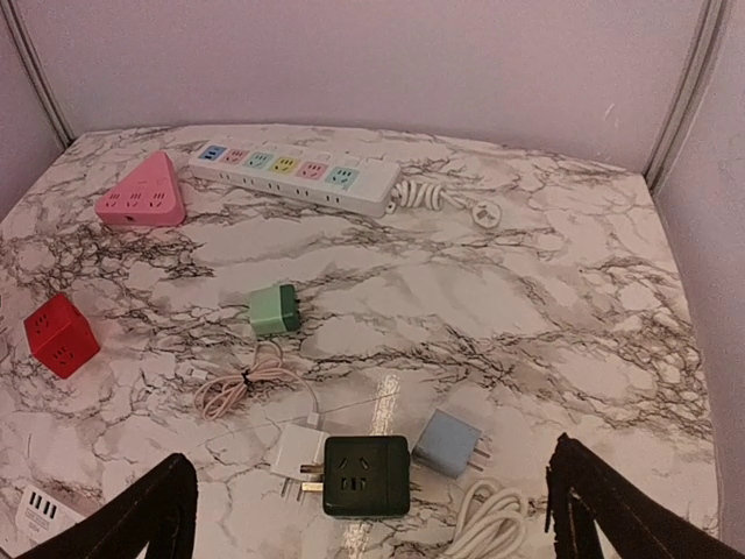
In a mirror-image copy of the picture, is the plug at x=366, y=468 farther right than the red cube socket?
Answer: no
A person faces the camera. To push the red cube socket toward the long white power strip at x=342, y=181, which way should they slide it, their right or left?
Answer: left
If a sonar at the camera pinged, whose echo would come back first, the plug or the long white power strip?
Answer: the plug
